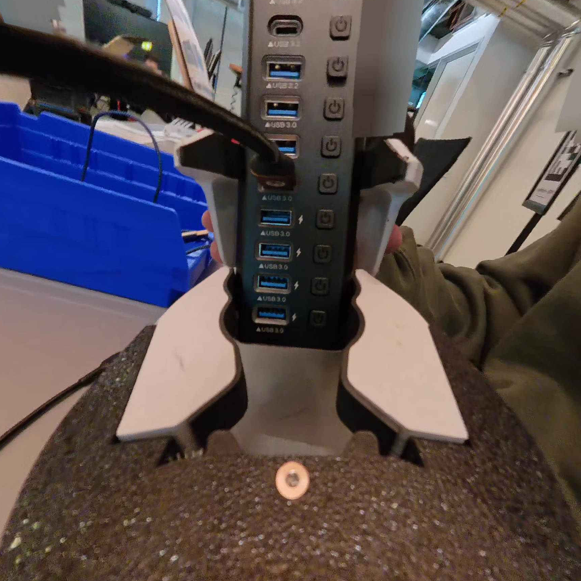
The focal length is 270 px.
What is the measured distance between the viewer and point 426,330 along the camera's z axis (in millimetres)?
87

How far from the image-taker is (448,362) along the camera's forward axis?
0.076 metres

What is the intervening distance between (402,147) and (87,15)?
711.2cm

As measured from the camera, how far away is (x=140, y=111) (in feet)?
10.117

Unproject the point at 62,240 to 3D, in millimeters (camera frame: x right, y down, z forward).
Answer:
(-186, -40, 227)

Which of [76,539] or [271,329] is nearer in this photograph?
[76,539]

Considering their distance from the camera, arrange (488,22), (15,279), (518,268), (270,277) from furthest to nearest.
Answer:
(488,22)
(518,268)
(15,279)
(270,277)

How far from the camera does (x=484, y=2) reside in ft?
8.431

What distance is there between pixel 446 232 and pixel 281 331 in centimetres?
414.9

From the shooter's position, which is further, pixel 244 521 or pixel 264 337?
pixel 264 337

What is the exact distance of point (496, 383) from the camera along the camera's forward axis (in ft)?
0.791

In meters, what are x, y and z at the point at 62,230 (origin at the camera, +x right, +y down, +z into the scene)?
(-0.182, -0.047, 0.222)

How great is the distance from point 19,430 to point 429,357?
8.23 inches

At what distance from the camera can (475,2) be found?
2.597 meters

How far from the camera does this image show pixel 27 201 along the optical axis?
208 mm

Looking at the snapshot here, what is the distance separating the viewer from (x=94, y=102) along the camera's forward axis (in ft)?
9.535

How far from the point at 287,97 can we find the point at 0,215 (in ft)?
0.820

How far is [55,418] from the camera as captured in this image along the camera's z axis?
0.525 ft

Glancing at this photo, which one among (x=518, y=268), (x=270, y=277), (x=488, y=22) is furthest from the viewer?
(x=488, y=22)

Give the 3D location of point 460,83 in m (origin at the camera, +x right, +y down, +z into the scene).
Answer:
(2.015, -2.431, 3.221)

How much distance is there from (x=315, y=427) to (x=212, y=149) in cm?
19.3

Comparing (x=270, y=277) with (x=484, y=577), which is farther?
(x=270, y=277)

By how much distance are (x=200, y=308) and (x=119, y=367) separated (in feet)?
0.101
